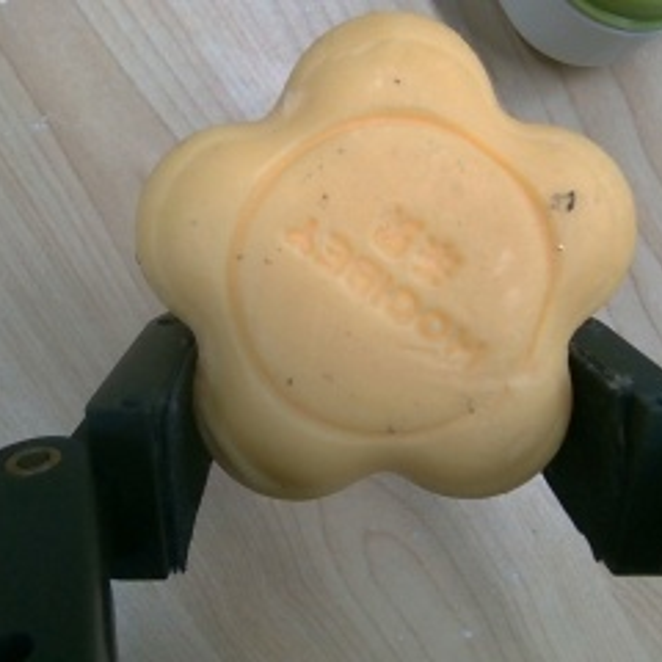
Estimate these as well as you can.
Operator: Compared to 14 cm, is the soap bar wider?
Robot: no
